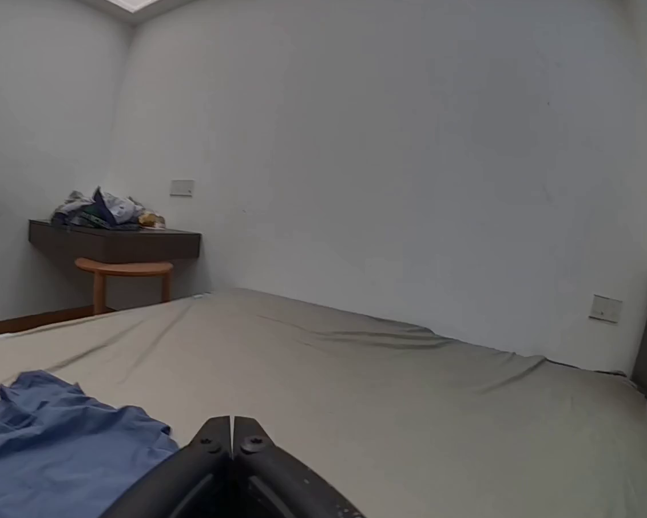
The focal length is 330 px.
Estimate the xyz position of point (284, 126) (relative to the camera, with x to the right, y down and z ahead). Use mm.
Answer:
(-167, -645, 1497)

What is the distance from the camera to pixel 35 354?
502 millimetres

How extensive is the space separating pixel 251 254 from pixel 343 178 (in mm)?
580

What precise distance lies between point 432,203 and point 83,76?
2.28 metres

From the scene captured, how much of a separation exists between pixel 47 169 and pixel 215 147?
3.683ft

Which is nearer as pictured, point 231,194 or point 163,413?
point 163,413

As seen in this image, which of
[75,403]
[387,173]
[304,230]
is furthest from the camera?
[304,230]

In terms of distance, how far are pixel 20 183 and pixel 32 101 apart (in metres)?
0.54

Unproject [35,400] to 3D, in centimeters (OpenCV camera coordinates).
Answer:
(-46.5, 23.9, 35.1)

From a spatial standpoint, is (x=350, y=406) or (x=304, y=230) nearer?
(x=350, y=406)

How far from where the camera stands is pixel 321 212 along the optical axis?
1.46 metres

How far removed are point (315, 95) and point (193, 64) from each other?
2.824 feet

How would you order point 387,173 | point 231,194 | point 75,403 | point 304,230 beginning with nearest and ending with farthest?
point 75,403, point 387,173, point 304,230, point 231,194

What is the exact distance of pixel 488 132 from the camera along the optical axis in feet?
4.01

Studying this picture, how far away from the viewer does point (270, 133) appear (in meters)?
1.52

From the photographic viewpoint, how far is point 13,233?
129.1cm

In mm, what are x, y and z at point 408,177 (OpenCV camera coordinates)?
(368, -337, 1338)

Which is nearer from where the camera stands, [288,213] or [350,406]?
[350,406]

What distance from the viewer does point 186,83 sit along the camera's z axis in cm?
167.1

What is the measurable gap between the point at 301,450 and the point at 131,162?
6.790 ft

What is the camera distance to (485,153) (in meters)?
1.23

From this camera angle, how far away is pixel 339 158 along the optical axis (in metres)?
1.43

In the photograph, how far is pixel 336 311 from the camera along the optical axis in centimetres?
139.4
